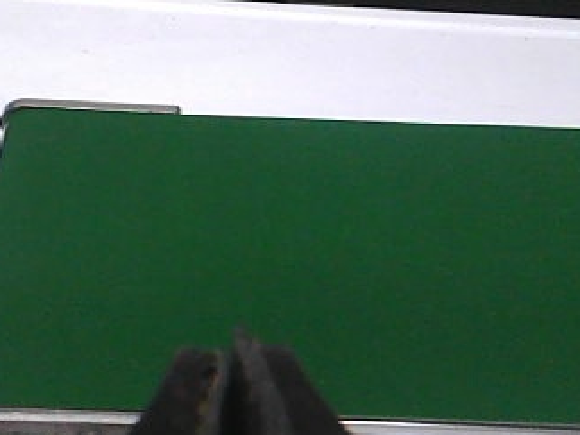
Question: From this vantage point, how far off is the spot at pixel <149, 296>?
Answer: ~0.323m

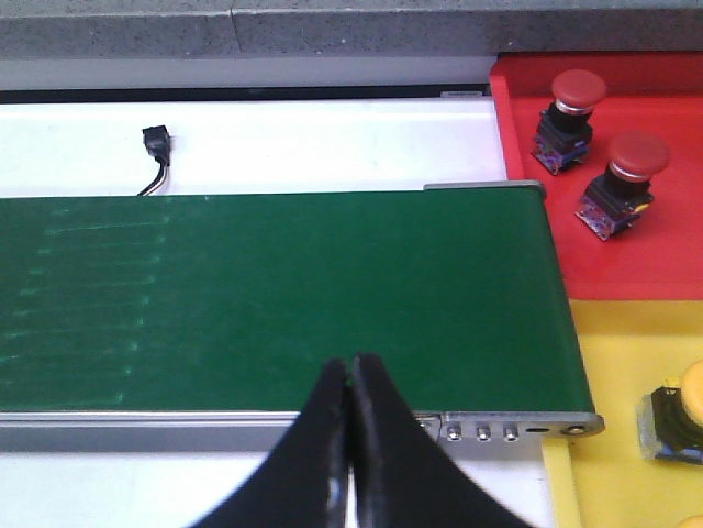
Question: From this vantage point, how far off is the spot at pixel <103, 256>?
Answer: ~0.341m

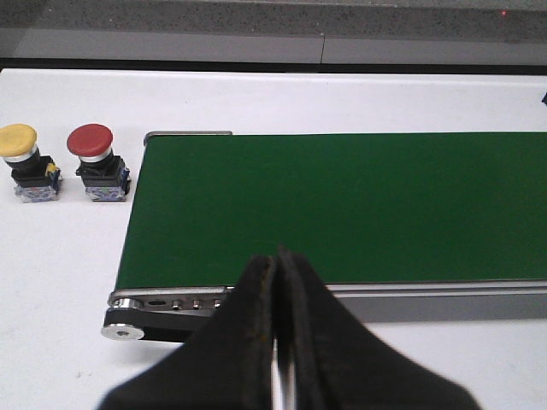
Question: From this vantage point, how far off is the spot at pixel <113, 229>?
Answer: ~0.398m

